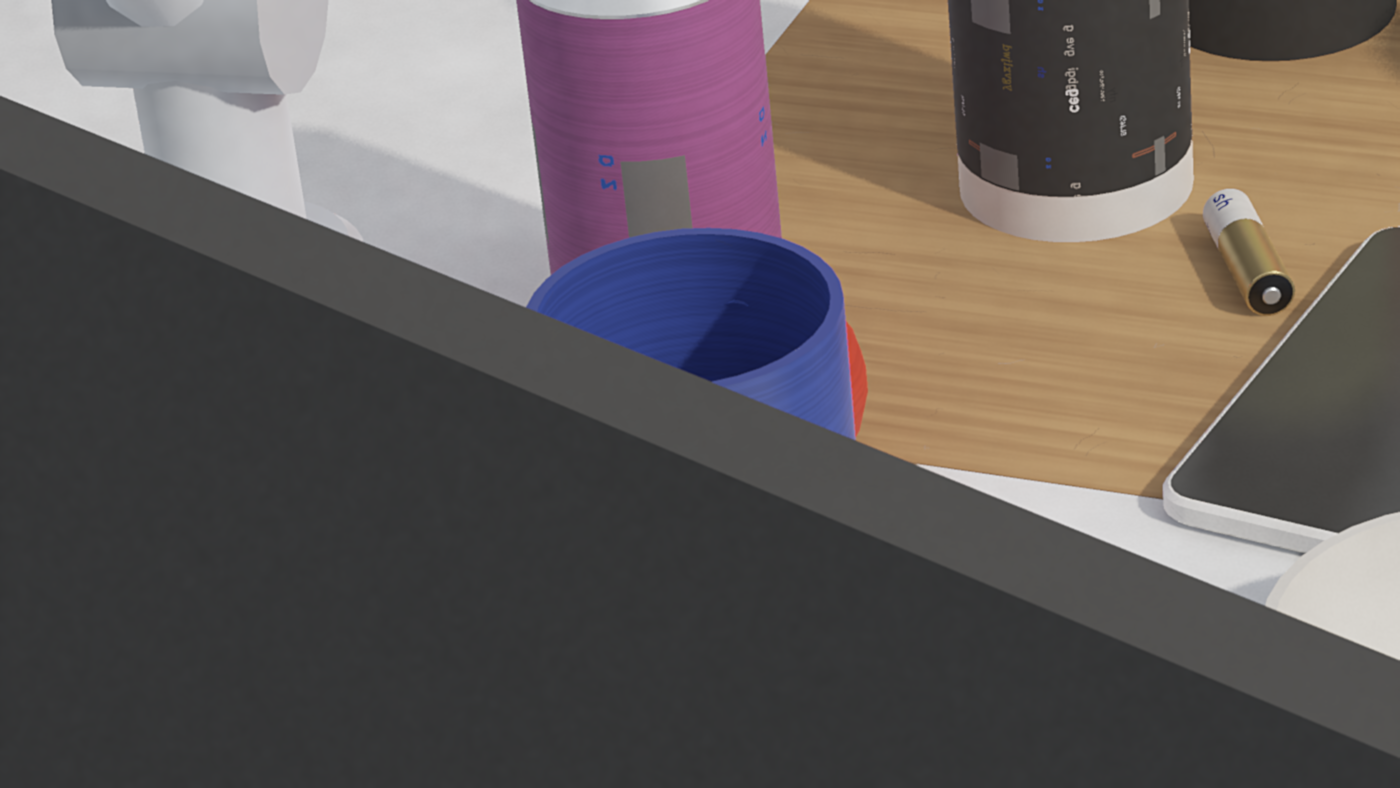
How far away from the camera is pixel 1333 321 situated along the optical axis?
3.647 feet

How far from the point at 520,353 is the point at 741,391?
213 millimetres

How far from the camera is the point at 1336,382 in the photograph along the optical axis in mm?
1085

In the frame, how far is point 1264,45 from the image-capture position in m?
1.26

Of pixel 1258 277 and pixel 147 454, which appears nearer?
pixel 147 454

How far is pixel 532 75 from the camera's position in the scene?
1095 mm

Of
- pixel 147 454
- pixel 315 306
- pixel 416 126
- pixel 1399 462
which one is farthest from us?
pixel 416 126

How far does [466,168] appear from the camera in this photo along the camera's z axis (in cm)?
125.1

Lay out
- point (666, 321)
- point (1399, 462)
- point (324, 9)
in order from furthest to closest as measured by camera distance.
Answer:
point (324, 9) > point (1399, 462) > point (666, 321)

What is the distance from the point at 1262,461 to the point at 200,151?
300mm

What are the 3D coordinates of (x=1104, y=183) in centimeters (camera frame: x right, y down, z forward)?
(11.7, -6.1, 116.8)

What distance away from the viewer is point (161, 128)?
1106 mm

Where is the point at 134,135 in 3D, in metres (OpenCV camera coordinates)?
(-0.181, -0.083, 1.290)

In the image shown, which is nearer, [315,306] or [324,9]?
[315,306]

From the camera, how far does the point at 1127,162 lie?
1.17 meters

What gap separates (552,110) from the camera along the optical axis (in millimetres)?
1092

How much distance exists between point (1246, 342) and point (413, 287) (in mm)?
446

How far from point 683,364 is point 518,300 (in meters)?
0.20

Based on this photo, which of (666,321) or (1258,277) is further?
(1258,277)

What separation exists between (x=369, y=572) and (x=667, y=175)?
35.4 centimetres

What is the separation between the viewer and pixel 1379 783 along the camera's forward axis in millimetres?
588

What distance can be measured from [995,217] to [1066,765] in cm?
56.1

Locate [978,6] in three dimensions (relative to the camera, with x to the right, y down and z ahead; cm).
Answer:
(7.9, -11.0, 115.1)
